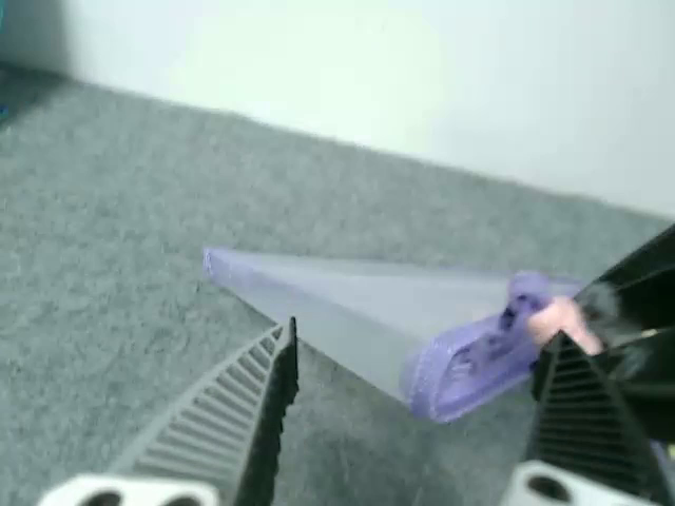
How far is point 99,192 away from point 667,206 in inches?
23.97

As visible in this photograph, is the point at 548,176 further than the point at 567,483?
Yes

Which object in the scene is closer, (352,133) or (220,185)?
(220,185)

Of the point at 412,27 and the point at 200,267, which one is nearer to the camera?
the point at 200,267

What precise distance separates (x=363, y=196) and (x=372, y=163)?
0.211ft

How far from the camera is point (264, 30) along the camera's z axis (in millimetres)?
463

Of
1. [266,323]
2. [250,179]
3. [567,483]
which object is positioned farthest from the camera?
[250,179]

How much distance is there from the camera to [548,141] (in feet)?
1.71

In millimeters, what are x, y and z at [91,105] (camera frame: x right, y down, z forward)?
(-241, -146, 471)

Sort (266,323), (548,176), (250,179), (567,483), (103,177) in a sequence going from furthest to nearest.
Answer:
(548,176) > (250,179) > (103,177) > (266,323) > (567,483)

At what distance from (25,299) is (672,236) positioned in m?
0.34

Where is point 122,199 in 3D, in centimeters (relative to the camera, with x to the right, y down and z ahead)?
(-17.3, -4.4, 38.7)

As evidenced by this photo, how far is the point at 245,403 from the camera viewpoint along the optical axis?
97mm

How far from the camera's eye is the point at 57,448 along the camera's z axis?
248 millimetres

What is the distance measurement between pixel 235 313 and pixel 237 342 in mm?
24

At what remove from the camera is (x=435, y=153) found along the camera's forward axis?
0.54 meters

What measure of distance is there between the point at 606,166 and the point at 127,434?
0.54m

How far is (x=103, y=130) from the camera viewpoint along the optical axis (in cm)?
44.8

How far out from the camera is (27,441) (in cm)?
24.7

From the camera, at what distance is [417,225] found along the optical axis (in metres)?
0.45

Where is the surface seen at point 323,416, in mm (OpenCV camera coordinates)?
(-8, 100, 293)

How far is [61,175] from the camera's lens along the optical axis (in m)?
0.39
